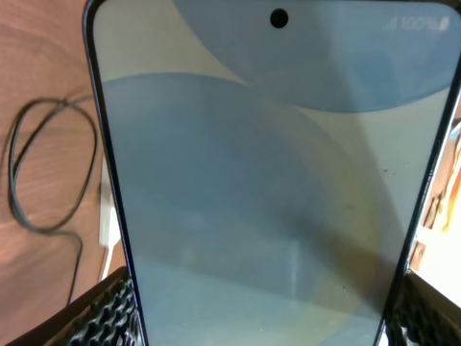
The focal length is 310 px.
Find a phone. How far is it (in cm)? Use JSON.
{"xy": [276, 102], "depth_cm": 6.5}
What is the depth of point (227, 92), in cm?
6.4
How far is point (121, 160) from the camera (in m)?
0.072
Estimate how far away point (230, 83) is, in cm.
6.4
